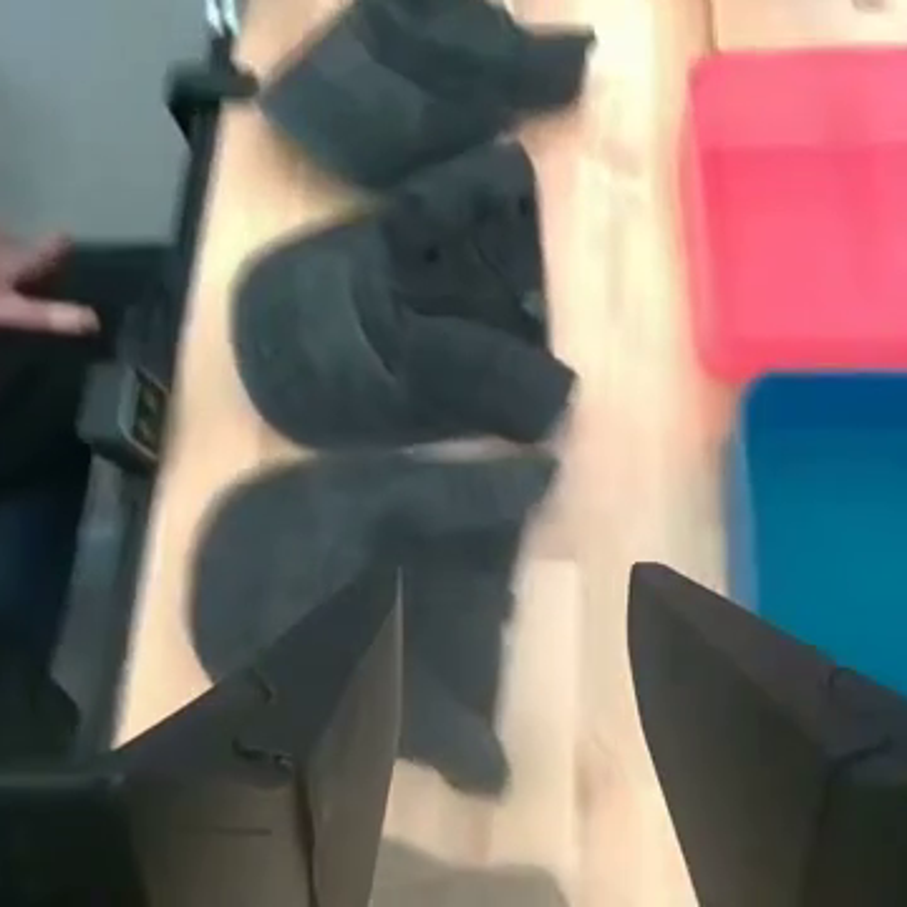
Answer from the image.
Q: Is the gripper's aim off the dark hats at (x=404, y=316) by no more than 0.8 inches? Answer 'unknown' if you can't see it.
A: Nope.
